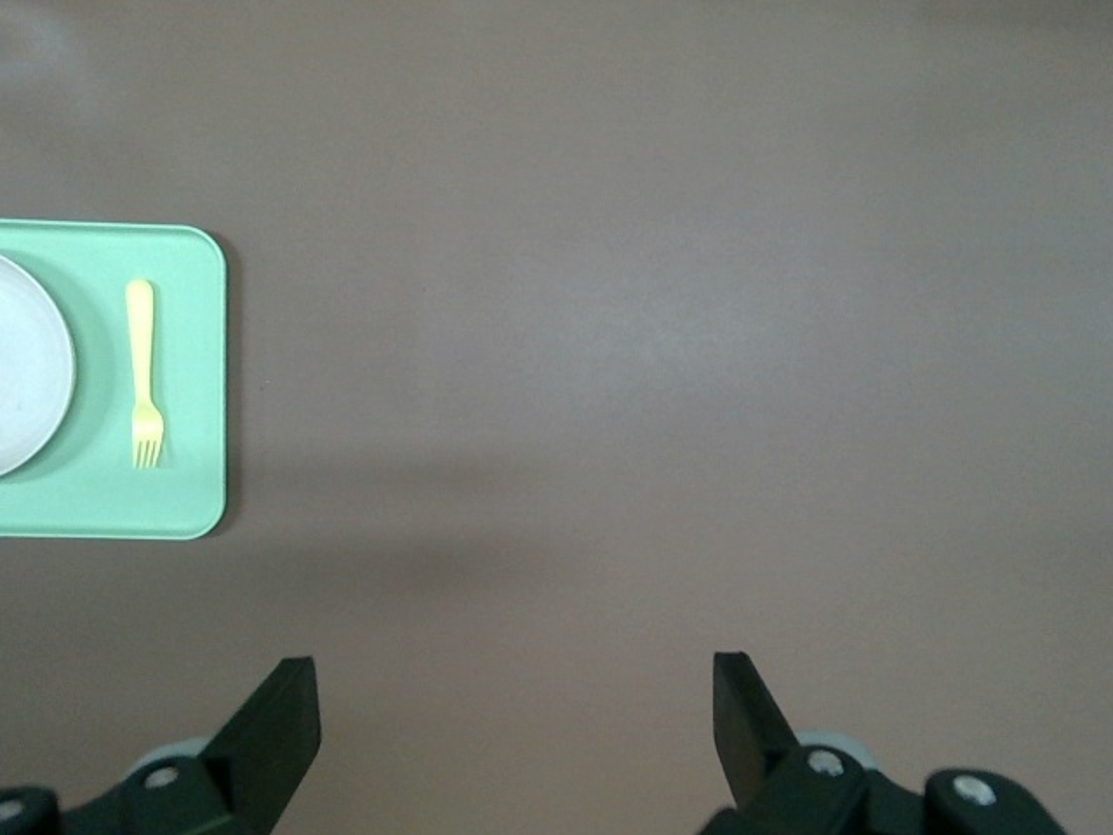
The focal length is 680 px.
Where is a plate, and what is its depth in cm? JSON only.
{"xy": [19, 392], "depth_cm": 56.4}
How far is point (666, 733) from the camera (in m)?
0.602
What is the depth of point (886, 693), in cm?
60.5
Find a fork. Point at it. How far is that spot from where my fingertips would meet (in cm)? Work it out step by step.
Where the fingertips would meet: pixel (516, 665), depth ≈ 16.4 cm
Fork: pixel (143, 376), depth ≈ 56.7 cm
Forward = object depth - fingertip depth = 56.7 - 16.4 = 40.3 cm
Right of the fingertips ≈ -34.4 cm
Down from the fingertips ≈ -9.7 cm
Distance = √(forward² + right² + down²) = √(40.3² + (-34.4)² + (-9.7)²) = 53.9 cm
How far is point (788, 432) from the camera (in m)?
0.590
